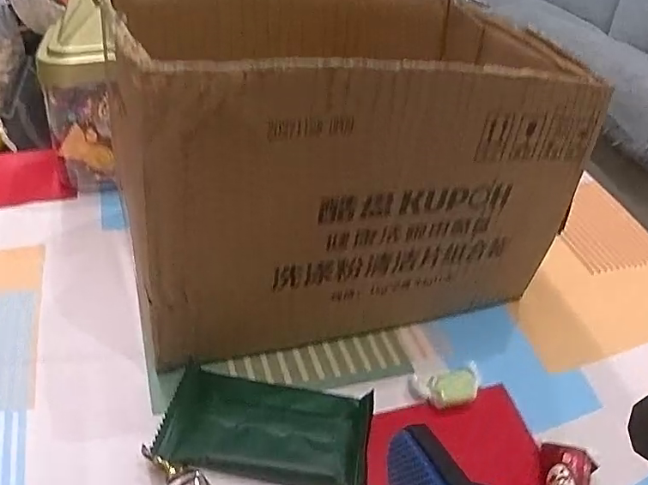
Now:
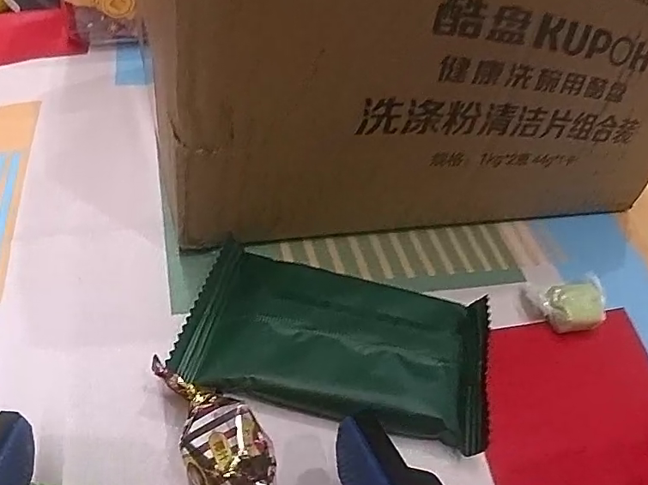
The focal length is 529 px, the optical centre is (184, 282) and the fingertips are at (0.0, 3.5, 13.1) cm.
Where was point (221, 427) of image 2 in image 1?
out of view
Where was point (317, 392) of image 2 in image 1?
[250, 463]
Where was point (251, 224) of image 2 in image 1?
[206, 349]
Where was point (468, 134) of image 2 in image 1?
[356, 277]
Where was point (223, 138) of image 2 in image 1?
[181, 301]
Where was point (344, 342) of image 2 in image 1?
[268, 429]
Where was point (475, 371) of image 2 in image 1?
[360, 444]
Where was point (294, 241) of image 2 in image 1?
[237, 358]
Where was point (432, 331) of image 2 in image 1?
[330, 418]
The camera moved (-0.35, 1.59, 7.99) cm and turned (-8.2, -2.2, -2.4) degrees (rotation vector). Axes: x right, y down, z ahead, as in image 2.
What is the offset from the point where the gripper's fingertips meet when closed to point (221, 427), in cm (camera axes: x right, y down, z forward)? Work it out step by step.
Match in image 1: out of view, so can't triangulate
Depth: about 12.3 cm
Right of the camera = (x - centre x) * depth / focal length = (221 - 184) * 12.3 / 529 = 0.9 cm
Down from the camera = (y - centre y) * depth / focal length = (427 - 282) * 12.3 / 529 = 3.4 cm
From the fingertips = (right, down, depth) - fingertips = (0.9, 3.4, 12.3) - (0.0, 3.5, 13.1) = (0.9, -0.1, -0.8) cm
Would closing now pinch that exact spot? yes
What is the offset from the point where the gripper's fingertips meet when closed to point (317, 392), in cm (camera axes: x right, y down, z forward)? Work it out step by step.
Match in image 1: (250, 463)
Lens distortion: small
Corrected for the turn = (250, 463) rotated by (8.2, 2.2, 2.4) degrees = (262, 385)
Shift in x = 262 - 317 = -55 px
Pixels from centre = 262 - 184 = 78 px
Depth = (focal length * move right - pixels from centre * move ahead) / shift = (529 * (-0.35) - 78 * 7.99) / (-55) = (-185.15 - 623.22) / (-55) = -808.37 / (-55) = 14.7 cm
Right of the camera: about 3.8 cm
Down from the camera: about 3.2 cm
From the fingertips = (right, down, depth) - fingertips = (3.8, 3.2, 14.7) - (0.0, 3.5, 13.1) = (3.8, -0.3, 1.6) cm
Would closing now pinch that exact spot? no
